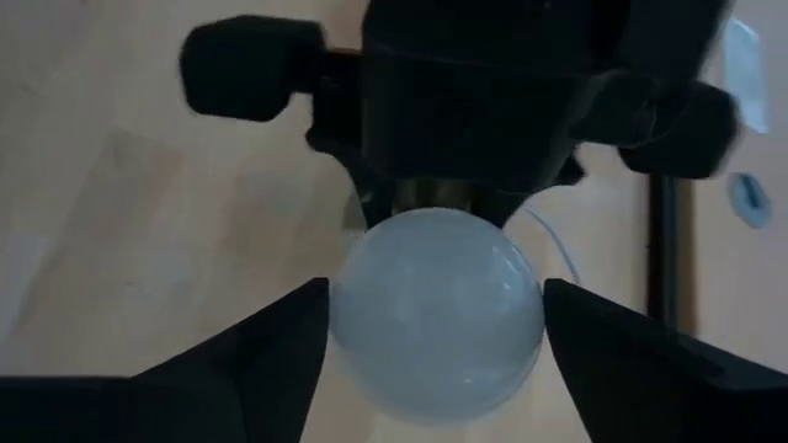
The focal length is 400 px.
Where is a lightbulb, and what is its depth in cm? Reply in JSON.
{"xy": [434, 310], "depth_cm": 10.0}
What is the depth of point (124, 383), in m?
0.038
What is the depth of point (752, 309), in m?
0.456
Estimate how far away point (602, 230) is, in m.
0.397
